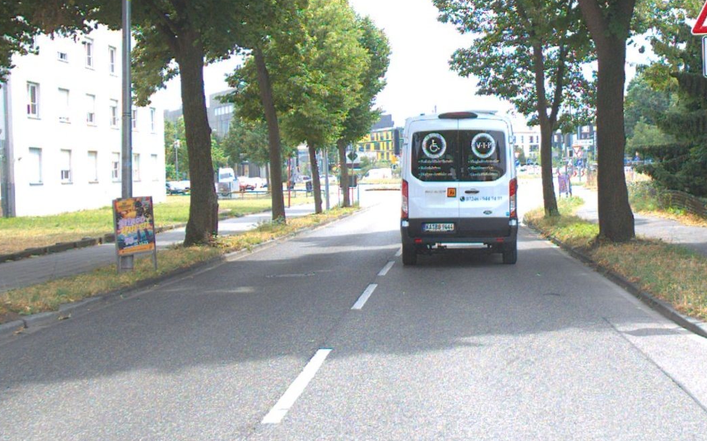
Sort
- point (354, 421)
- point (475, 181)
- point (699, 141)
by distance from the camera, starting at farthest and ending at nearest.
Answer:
point (699, 141) > point (475, 181) > point (354, 421)

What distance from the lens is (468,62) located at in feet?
111

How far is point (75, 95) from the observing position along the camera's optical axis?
176 ft

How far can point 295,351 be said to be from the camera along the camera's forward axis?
9831 millimetres

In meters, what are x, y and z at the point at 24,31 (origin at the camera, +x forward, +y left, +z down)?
(24.47, 7.11, -3.94)

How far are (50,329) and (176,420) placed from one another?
553 cm

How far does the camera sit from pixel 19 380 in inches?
355

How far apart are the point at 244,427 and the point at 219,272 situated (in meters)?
13.2

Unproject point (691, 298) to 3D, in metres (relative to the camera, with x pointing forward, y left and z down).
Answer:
(11.39, -3.62, 0.80)

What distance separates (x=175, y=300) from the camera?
49.7 ft

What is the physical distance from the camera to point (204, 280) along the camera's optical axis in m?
18.3

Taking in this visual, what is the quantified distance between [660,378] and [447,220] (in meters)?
9.61

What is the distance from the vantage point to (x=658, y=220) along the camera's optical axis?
30505 millimetres

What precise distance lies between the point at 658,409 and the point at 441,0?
2724 cm

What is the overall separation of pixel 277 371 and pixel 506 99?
25.5 meters

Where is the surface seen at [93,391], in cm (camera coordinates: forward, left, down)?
(844, 192, 121)

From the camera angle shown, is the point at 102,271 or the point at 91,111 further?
the point at 91,111

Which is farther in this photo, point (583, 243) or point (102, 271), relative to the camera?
point (583, 243)

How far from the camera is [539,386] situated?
7.90 metres

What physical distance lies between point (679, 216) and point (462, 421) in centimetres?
2463

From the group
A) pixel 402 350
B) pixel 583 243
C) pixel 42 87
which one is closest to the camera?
pixel 402 350

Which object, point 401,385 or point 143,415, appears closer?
point 143,415

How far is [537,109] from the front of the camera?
34.7 metres
